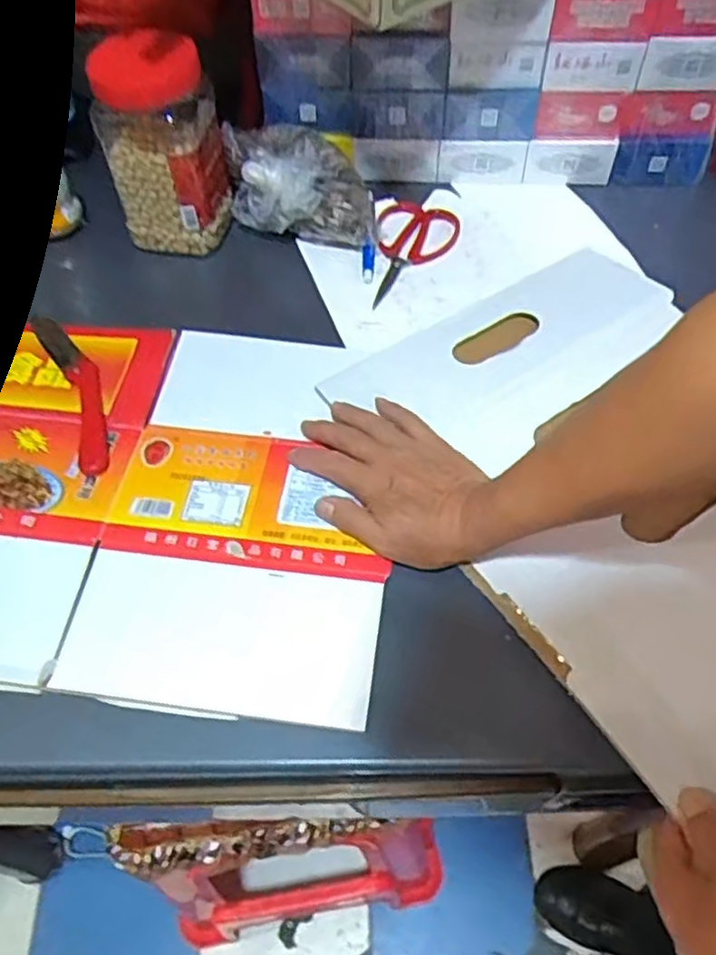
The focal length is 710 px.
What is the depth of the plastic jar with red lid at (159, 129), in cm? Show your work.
Edges: (135, 30), (183, 255)
Real size parallel to the image plane ≈ 21.3 cm
Apparent size = √((183 − 135)² + (255 − 30)²) = 230 px
Distance = focal length × real size / apparent size = 710 × 21.3 / 230 = 65.8 cm
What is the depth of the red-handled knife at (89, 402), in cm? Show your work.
Edges: (48, 318), (102, 474)
Real size parallel to the image plane ≈ 13.8 cm
Apparent size = √((102 − 48)² + (474 − 318)²) = 165 px
Distance = focal length × real size / apparent size = 710 × 13.8 / 165 = 59.4 cm
